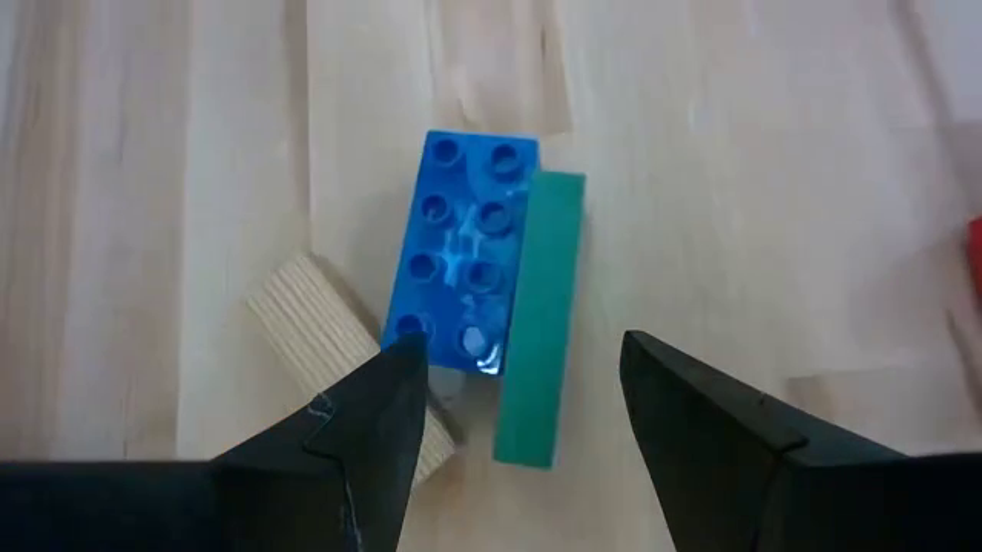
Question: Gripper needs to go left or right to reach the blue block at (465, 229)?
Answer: From what I can see, left.

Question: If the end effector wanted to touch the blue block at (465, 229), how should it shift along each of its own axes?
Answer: It's 1.7 centimeters to the left, 2.3 centimeters up and 2.4 centimeters forward.

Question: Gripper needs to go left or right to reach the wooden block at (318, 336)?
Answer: From what I can see, left.

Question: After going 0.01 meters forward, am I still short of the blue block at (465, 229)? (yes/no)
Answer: Yes

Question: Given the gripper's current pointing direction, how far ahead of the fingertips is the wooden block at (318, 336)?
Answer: About 2.6 centimeters.

